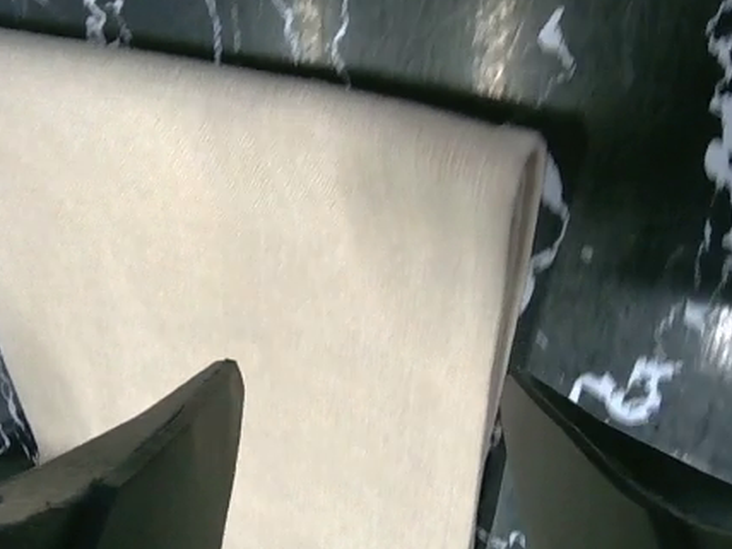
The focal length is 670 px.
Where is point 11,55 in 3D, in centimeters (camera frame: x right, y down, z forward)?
(-13.0, -8.0, 24.8)

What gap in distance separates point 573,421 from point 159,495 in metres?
0.064

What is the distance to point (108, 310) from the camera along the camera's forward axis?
287 millimetres

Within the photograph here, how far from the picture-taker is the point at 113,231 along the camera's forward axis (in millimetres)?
260

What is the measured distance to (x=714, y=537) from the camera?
0.187 feet

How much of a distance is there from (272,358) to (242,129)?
0.082 m

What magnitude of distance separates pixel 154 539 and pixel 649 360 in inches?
4.95

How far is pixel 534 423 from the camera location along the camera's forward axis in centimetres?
11.6

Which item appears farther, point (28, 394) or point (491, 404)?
point (28, 394)

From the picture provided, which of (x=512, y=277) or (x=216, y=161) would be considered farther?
(x=216, y=161)

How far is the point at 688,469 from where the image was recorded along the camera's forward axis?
0.088 metres

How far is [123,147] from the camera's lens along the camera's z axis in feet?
0.775

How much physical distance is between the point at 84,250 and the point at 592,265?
0.206m

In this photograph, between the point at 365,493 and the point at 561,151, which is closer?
the point at 561,151

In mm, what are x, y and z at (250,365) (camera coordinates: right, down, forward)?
(-43, 34, 250)

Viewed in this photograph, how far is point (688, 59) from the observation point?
0.439 ft

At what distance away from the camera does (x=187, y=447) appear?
0.346 feet

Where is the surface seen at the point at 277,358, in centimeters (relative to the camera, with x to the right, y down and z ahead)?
(-3.1, 3.0, 23.9)

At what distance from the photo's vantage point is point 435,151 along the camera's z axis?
0.562 ft

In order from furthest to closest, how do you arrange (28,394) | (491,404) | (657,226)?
(28,394)
(491,404)
(657,226)

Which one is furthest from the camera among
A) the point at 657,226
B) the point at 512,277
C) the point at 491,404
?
the point at 491,404

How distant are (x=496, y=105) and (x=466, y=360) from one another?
7.4 cm

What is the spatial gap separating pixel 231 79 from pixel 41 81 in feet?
0.298
